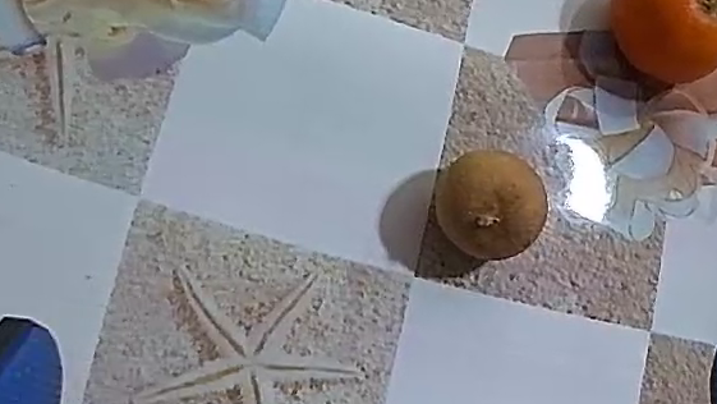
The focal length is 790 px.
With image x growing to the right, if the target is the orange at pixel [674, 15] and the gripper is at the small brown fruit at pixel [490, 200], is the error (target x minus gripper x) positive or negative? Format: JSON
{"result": "positive"}

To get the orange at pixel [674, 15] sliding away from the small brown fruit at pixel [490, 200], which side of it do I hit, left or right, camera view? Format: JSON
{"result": "left"}

